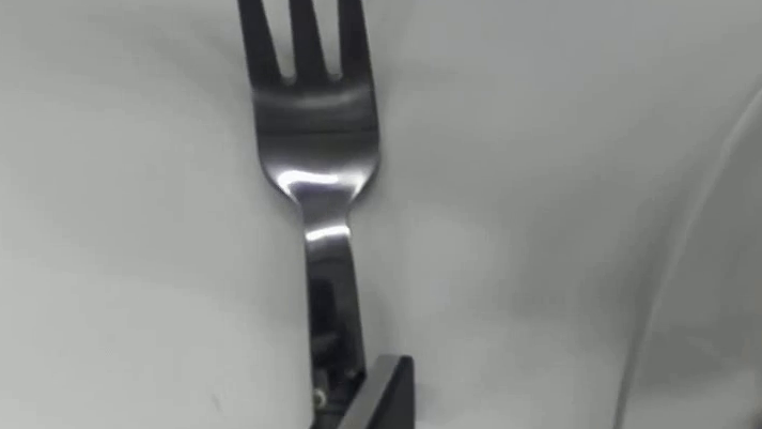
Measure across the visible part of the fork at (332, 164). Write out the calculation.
Actual span ≈ 2.4 cm
Endpoints: (265, 174), (378, 158)
Span in the image = √((378 - 265)² + (174 - 158)²) = 114 px
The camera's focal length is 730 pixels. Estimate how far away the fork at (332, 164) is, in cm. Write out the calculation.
Distance from the camera = focal length · actual span / span in the image = 730 · 2.4 / 114 = 15.4 cm
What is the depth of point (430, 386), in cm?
15.9
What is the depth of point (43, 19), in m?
0.15
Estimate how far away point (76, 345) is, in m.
0.16
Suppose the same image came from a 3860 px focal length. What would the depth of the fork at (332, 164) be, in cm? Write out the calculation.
Distance from the camera = focal length · actual span / span in the image = 3860 · 2.4 / 114 = 81.3 cm
